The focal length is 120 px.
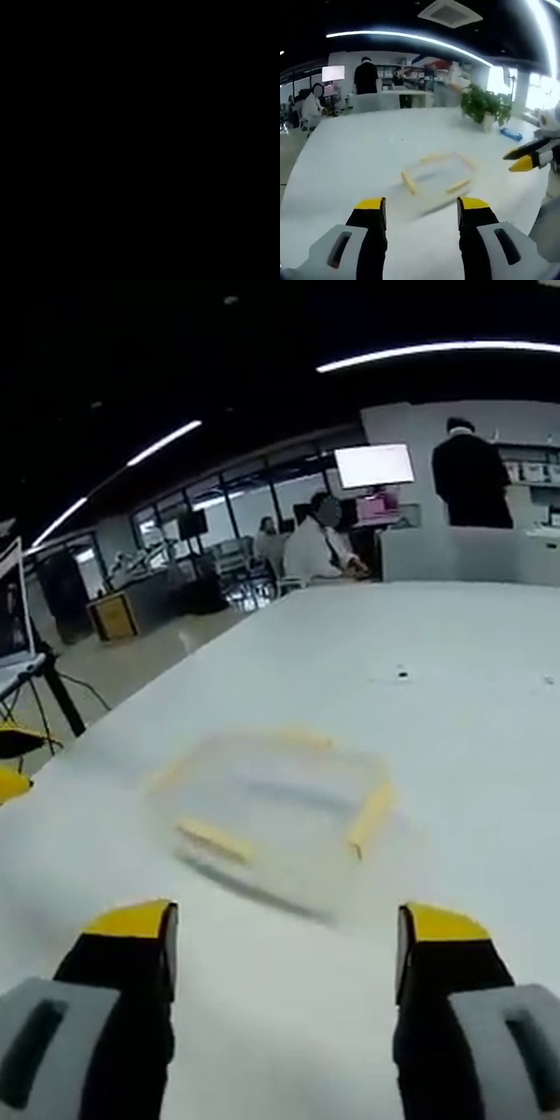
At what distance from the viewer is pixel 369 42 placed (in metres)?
3.03

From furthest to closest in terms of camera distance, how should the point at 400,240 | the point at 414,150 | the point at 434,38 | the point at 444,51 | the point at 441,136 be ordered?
the point at 444,51, the point at 434,38, the point at 441,136, the point at 414,150, the point at 400,240

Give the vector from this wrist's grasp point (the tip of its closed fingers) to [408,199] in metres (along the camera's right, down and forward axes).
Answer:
(-0.028, 0.101, 0.171)

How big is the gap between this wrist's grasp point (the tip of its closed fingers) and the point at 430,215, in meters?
0.18

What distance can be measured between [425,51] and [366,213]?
524.2cm

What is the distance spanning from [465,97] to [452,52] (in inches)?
180.74

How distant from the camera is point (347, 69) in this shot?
3494 mm

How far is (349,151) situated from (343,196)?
265 millimetres

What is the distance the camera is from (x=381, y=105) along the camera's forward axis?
105.8cm

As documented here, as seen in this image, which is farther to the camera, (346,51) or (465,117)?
(346,51)

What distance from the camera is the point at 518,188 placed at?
300 mm

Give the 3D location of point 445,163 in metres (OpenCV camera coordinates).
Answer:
(0.094, 0.087, 0.447)

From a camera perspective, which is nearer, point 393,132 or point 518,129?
point 393,132

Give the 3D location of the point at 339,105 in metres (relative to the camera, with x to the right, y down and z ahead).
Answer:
(-2.622, -1.139, 3.328)

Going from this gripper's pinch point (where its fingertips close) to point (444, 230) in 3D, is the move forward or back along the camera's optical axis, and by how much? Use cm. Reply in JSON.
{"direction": "forward", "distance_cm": 8.8}

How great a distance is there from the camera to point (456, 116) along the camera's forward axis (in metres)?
1.07

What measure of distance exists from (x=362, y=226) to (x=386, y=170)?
34.5 centimetres

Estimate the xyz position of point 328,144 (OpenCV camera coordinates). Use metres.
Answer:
(-0.487, 0.022, 0.531)

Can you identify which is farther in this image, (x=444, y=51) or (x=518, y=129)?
(x=444, y=51)

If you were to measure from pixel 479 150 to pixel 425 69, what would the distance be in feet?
15.50

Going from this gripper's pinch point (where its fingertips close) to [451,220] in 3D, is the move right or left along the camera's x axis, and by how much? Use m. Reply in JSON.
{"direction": "right", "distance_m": 0.074}

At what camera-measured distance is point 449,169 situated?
421 millimetres

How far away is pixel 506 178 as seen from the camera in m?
0.36

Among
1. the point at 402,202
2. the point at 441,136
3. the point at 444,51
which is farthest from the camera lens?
the point at 444,51

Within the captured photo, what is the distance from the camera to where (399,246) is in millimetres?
172

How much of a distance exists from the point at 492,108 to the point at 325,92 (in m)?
3.06

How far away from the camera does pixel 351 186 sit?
1.017 feet
